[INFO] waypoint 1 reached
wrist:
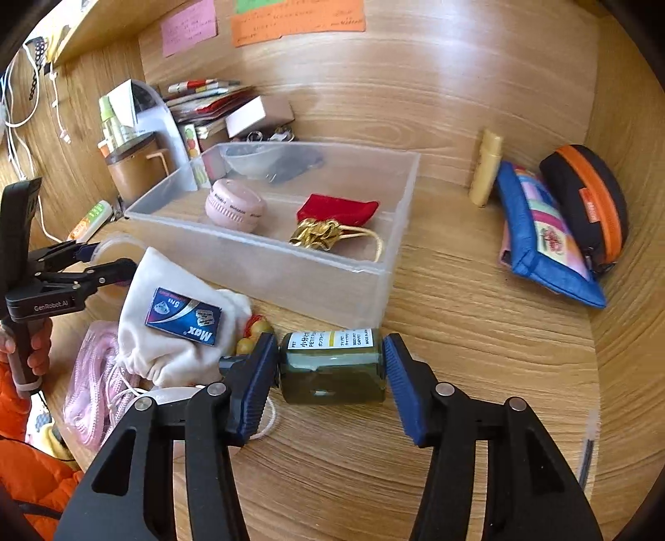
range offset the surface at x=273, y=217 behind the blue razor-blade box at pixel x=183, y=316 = 5.4 inches
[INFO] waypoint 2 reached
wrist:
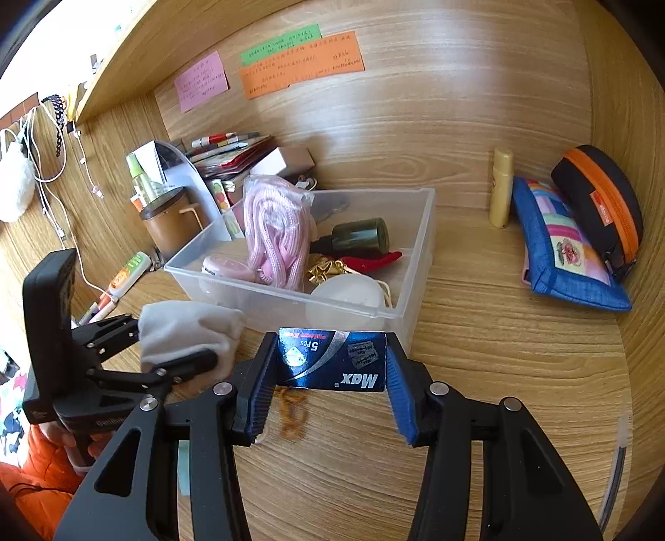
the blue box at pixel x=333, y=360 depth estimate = 4.2 inches
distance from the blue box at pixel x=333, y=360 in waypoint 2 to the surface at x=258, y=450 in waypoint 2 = 4.7 inches
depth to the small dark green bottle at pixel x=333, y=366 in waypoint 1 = 4.4 inches
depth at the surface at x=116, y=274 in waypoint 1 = 6.4 inches
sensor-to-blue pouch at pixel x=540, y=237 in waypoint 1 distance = 6.3 inches
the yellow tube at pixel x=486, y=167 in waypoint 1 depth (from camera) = 9.6 inches
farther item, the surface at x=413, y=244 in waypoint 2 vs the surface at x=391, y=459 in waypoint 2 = The surface at x=413, y=244 in waypoint 2
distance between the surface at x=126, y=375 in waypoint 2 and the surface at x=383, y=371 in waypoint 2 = 6.3 inches
